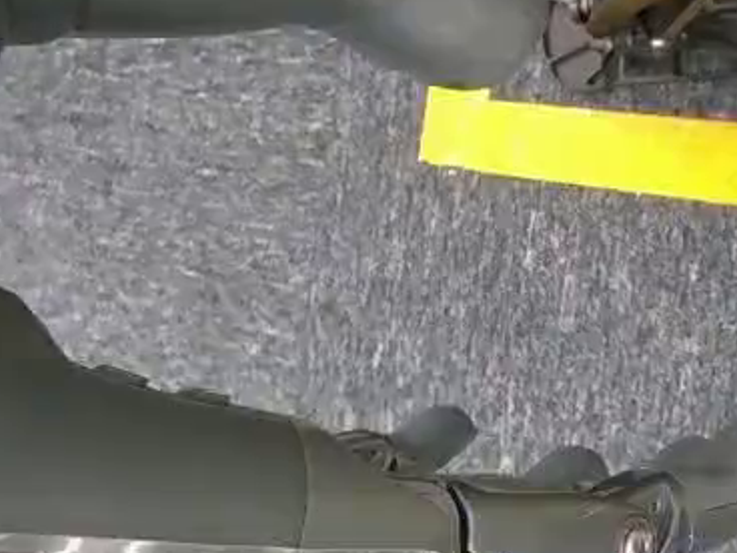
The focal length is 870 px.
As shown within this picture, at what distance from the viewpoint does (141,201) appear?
37.70 inches

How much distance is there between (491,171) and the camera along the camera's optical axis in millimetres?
717

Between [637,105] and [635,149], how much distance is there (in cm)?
3.4

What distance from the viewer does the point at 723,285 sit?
0.600m

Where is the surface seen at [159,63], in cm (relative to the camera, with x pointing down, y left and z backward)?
(-21.5, 20.3, -94.6)

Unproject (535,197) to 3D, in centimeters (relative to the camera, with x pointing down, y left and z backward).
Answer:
(-6.4, -13.6, -69.3)

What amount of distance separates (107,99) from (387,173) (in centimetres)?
36.2

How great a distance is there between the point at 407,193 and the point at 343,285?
105 mm

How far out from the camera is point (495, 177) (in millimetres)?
715

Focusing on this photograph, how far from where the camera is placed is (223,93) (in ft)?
2.936

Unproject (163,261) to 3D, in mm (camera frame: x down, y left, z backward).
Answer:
(-14, 198, -939)

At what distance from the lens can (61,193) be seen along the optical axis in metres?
1.027

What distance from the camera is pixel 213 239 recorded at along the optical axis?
35.43 inches

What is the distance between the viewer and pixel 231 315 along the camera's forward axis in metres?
0.886

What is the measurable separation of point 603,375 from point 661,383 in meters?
0.048

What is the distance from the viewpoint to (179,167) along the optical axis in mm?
927

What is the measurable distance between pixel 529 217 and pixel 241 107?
1.079 feet

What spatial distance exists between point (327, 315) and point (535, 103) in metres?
0.273
